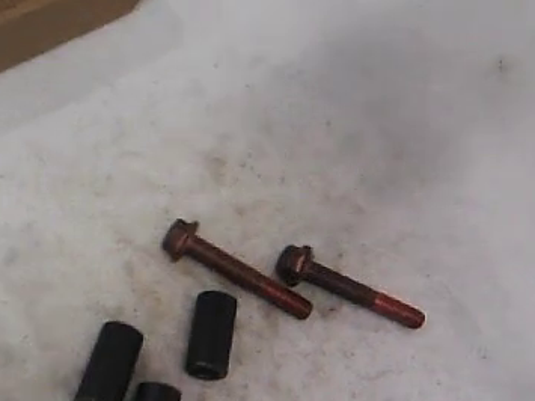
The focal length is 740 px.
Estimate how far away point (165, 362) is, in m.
0.306
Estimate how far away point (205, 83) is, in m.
0.379
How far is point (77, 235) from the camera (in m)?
0.319
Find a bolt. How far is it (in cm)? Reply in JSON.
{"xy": [183, 241], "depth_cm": 31.8}
